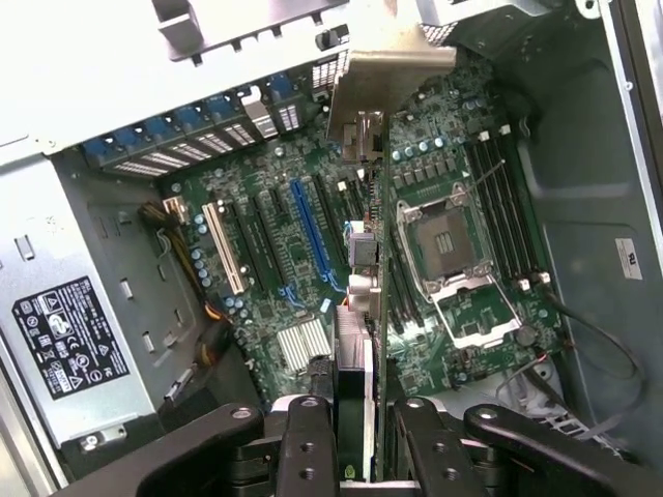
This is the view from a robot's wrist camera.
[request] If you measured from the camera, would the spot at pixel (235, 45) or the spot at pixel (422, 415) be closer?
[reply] spot at pixel (422, 415)
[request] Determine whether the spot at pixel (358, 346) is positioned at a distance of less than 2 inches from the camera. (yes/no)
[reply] No.
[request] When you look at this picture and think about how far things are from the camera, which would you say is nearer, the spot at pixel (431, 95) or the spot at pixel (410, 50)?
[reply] spot at pixel (410, 50)
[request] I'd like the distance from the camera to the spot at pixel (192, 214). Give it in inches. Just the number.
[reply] 14.9
